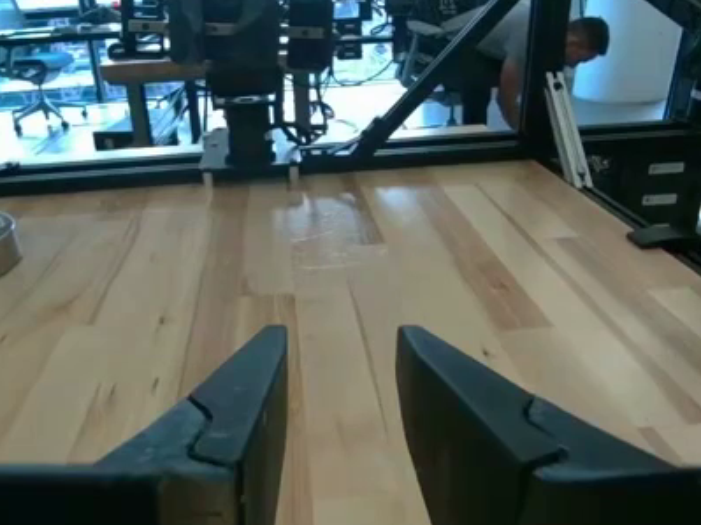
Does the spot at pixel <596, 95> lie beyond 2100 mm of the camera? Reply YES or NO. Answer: YES
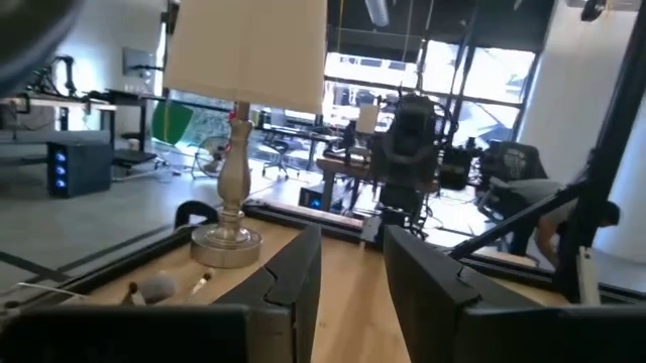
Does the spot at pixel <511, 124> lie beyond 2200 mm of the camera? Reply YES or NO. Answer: YES
